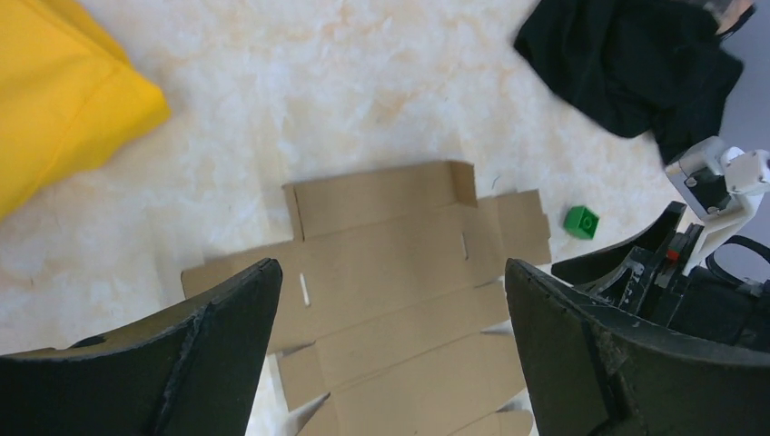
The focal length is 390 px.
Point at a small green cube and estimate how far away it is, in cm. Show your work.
Pixel: (581, 222)
Opposite edges: (565, 217), (596, 227)
Size in the image = √((596 − 565)² + (227 − 217)²) = 33 px
Actual size ≈ 4.1 cm
Distance = focal length × actual size ÷ size in the image = 390 × 4.1 ÷ 33 = 48.5 cm
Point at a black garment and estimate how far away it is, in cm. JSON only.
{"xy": [626, 56], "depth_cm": 51.9}
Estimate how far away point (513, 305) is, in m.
0.14
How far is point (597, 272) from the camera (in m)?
0.34
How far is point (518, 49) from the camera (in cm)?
47.3
